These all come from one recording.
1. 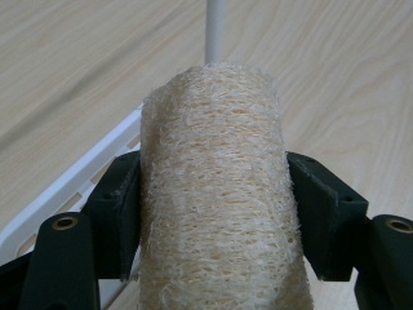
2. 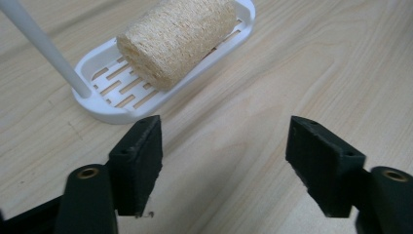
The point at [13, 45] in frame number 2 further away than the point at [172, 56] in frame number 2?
yes
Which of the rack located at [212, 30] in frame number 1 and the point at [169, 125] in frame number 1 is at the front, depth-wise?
point at [169, 125] in frame number 1
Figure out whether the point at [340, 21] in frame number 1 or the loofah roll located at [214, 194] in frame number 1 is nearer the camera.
loofah roll located at [214, 194] in frame number 1
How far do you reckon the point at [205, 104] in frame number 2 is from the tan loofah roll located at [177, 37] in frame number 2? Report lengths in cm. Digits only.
5.1
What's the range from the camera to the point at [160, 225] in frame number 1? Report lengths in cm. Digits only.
6.2
